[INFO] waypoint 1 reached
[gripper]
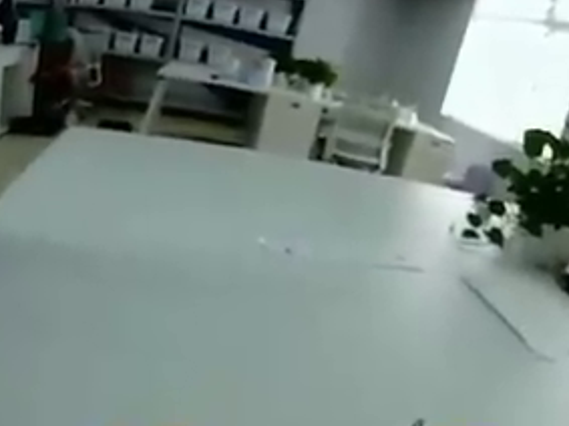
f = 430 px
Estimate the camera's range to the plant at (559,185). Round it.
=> The plant at (559,185) sits about 86 cm away.
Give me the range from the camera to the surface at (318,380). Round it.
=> 41 cm.
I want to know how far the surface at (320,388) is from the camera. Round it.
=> It's 40 cm away.
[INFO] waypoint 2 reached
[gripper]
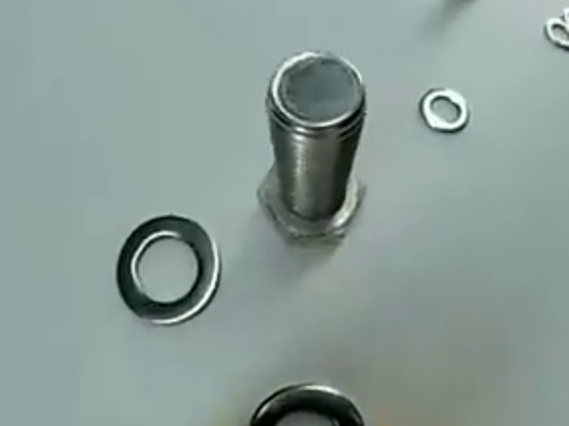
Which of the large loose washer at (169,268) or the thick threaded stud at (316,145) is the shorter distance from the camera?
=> Looks like the thick threaded stud.
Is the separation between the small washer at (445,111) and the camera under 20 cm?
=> Yes.
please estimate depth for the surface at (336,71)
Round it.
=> The camera is 8 cm from the surface at (336,71).
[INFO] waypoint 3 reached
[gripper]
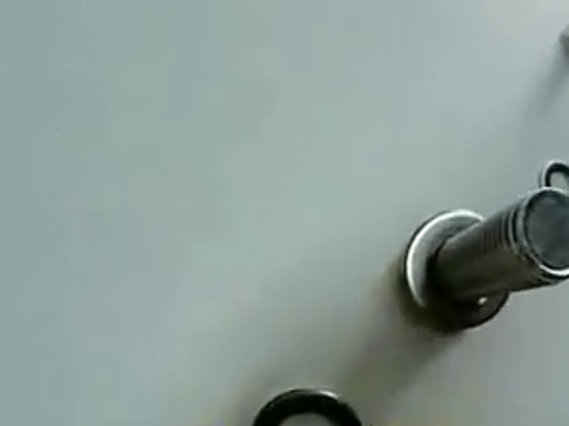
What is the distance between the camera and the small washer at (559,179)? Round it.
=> The small washer at (559,179) sits about 14 cm away.
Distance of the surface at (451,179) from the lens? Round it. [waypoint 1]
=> The surface at (451,179) sits about 367 cm away.
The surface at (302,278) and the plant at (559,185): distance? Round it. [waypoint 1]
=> They're about 69 cm apart.
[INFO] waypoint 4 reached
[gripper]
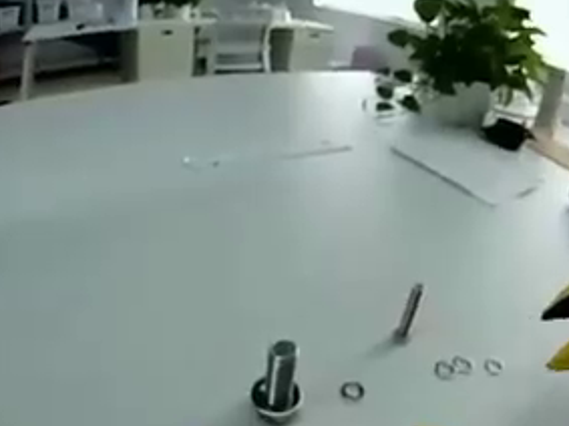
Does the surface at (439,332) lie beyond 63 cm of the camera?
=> No.
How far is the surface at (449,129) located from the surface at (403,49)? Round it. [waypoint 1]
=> My estimate is 175 cm.
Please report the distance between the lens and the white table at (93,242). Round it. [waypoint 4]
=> Somewhere near 44 cm.
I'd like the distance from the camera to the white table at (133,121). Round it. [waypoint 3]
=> 16 cm, roughly.
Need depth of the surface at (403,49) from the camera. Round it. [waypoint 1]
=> 523 cm from the camera.
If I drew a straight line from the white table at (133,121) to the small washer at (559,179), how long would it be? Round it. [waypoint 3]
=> About 17 cm, straight-line.
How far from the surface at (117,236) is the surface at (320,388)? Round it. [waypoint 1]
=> ~36 cm
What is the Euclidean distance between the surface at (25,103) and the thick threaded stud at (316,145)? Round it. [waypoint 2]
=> ~15 cm
